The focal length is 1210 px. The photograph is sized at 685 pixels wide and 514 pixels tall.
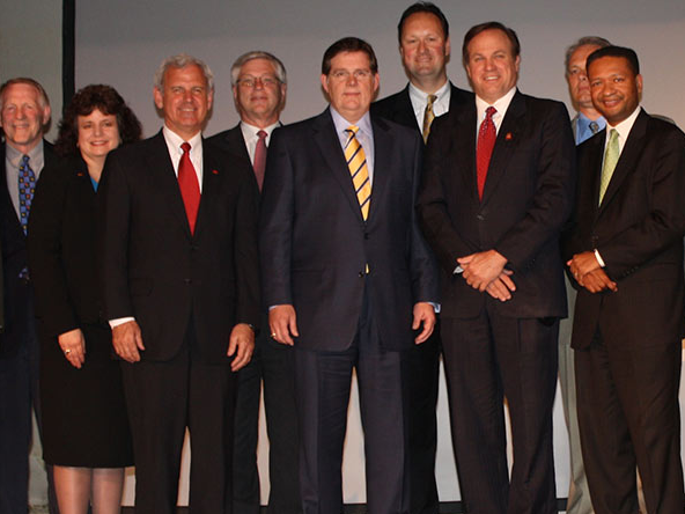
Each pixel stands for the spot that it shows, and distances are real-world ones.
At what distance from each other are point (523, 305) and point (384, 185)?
63cm

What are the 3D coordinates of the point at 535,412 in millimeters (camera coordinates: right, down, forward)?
(640, 517, 4015)

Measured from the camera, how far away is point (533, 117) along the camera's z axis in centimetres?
414

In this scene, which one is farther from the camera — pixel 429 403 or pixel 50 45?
pixel 50 45

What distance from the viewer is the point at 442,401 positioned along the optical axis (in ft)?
20.7

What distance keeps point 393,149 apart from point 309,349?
748 millimetres

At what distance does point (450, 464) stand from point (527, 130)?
2584 millimetres

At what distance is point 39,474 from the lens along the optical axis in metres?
6.25

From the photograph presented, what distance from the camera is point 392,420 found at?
4.10 metres

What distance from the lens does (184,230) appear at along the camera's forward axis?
4.11 metres

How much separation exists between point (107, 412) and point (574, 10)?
3.48 metres

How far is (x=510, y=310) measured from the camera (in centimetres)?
400

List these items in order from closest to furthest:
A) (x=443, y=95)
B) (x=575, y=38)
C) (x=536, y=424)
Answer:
(x=536, y=424)
(x=443, y=95)
(x=575, y=38)

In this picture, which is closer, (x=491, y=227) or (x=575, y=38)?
(x=491, y=227)

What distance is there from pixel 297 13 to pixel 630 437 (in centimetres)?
331

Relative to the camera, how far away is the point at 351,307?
13.3ft

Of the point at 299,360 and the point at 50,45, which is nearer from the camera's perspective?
the point at 299,360

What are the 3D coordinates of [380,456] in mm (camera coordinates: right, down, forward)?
(127, 670, 4094)

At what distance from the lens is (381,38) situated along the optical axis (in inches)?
252

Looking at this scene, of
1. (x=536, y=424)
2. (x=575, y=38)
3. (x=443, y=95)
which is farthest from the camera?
(x=575, y=38)

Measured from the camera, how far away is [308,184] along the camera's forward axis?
416 cm

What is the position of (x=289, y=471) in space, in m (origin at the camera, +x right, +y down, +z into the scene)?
(-0.19, 0.78, 4.47)

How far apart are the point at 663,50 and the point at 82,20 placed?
3.12 m
